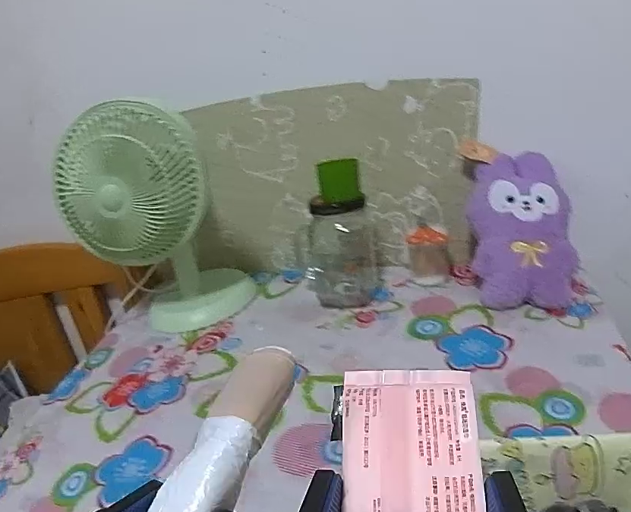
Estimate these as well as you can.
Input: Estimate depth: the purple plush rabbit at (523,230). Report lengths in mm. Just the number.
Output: 526
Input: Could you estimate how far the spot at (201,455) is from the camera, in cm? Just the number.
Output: 13.2
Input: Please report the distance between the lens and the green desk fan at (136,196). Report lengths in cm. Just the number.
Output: 51.5
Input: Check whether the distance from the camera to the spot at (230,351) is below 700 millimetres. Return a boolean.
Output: True
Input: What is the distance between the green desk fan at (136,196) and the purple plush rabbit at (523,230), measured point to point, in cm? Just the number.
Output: 45.6
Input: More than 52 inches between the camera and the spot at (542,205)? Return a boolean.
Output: False
